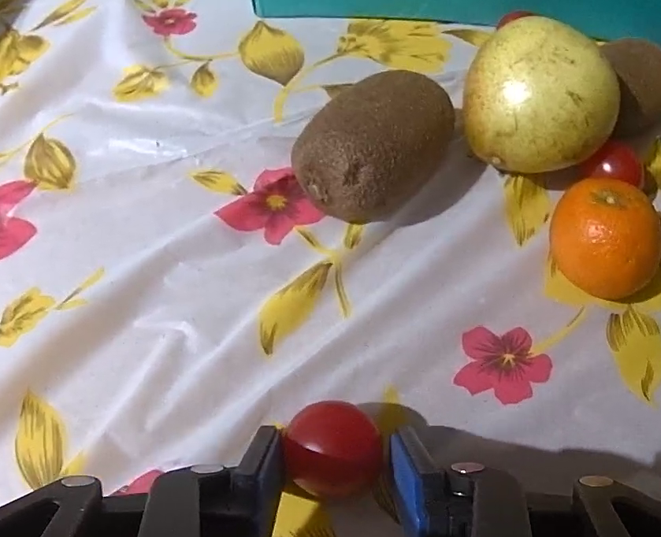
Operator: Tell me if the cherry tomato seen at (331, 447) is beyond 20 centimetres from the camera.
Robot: no
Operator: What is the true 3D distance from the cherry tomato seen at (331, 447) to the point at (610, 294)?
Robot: 11 centimetres
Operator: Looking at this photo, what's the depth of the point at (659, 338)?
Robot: 19 centimetres
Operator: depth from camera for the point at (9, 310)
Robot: 19 centimetres
